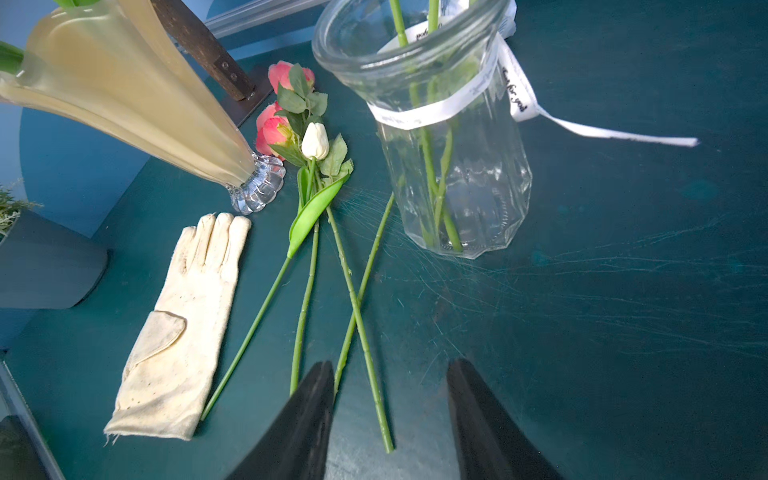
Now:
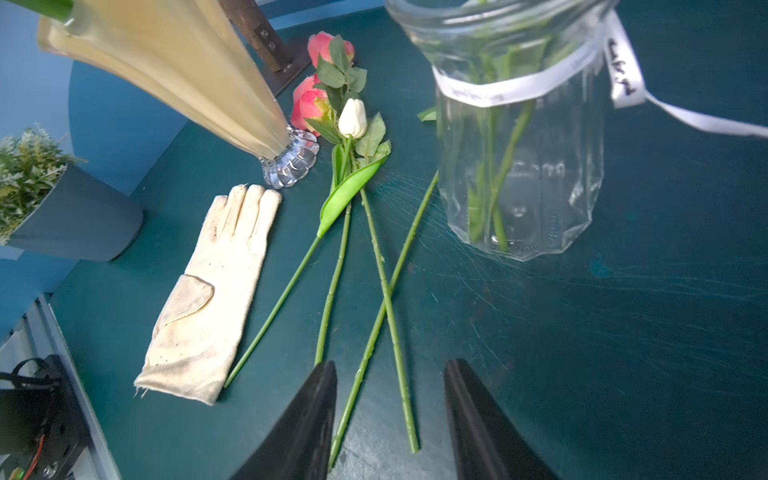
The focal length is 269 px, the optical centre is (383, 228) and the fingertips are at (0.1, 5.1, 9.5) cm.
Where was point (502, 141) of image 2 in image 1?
[438, 155]
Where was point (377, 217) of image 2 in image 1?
[344, 233]
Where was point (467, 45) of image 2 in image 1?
[386, 82]
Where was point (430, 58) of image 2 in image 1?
[360, 94]
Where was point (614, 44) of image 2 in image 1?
[506, 71]
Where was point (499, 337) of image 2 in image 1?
[459, 331]
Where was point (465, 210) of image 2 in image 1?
[419, 218]
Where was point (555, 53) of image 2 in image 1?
[457, 82]
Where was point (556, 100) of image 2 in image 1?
[469, 118]
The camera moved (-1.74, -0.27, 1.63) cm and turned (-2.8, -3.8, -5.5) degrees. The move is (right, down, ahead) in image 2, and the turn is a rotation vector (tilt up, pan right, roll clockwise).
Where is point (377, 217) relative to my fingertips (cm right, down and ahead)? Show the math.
Same point in image 1: (344, 233)
Lens distortion: small
Corrected for the turn = (344, 233) rotated by (2.8, 3.8, 5.5) degrees = (362, 217)
Parallax in x = 362 - 377 = -15 px
Pixels from centre = 362 - 383 = -21 px
Depth = (focal length * move right - pixels from centre * move ahead) / parallax = (269 * (-1.74) - (-21) * 1.63) / (-15) = (-468.06 - (-34.23)) / (-15) = -433.83 / (-15) = 28.9 cm
Right of the camera = (x - centre x) * depth / focal length = (377 - 383) * 28.9 / 269 = -0.6 cm
Down from the camera = (y - centre y) * depth / focal length = (217 - 228) * 28.9 / 269 = -1.2 cm
Offset = (right, down, depth) - fingertips = (-0.6, -1.2, 28.9) - (0.1, 5.1, 9.5) = (-0.7, -6.3, 19.4) cm
Between the fingers? no
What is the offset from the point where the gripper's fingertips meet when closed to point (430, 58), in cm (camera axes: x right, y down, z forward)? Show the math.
Same point in image 1: (360, 94)
Lens distortion: small
Corrected for the turn = (360, 94) rotated by (2.8, 3.8, 5.5) degrees = (391, 77)
Parallax in x = 391 - 430 = -39 px
Pixels from centre = 391 - 383 = 8 px
Depth = (focal length * move right - pixels from centre * move ahead) / parallax = (269 * (-1.74) - 8 * 1.63) / (-39) = (-468.06 - 13.04) / (-39) = -481.1 / (-39) = 12.3 cm
Right of the camera ~ 2.1 cm
Down from the camera ~ -7.3 cm
Offset = (right, down, depth) - fingertips = (2.1, -7.3, 12.3) - (0.1, 5.1, 9.5) = (2.0, -12.4, 2.8) cm
Between the fingers? no
